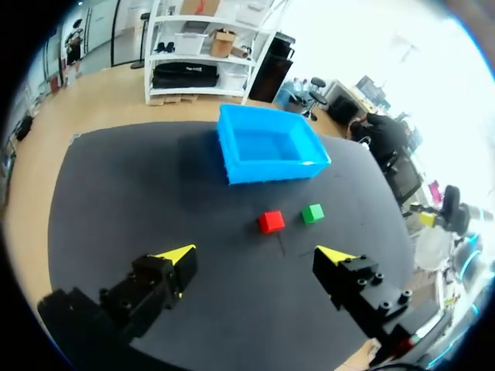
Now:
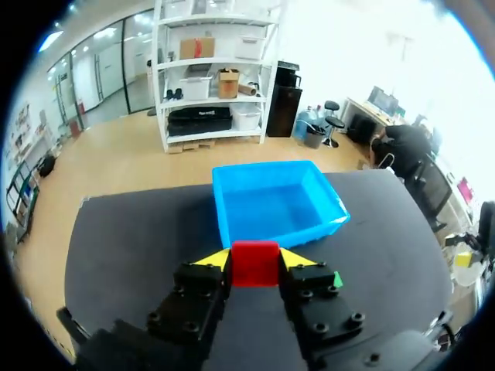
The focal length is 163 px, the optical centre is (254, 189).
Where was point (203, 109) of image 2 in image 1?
[190, 65]
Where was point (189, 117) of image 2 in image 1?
[176, 71]
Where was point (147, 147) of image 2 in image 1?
[128, 99]
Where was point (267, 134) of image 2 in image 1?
[249, 97]
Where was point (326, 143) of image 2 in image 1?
[306, 115]
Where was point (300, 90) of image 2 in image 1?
[290, 62]
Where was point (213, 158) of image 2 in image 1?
[193, 113]
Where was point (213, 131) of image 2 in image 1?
[198, 87]
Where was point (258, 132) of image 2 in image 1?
[241, 93]
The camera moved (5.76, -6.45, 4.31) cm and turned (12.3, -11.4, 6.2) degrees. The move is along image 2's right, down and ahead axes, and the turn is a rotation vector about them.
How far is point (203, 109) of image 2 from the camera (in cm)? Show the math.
In image 1: (190, 65)
Lens distortion: too large to triangulate
Depth by eye: about 162.5 cm
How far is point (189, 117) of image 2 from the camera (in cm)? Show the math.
In image 1: (176, 71)
Lens distortion: too large to triangulate
Depth by eye: about 150.9 cm
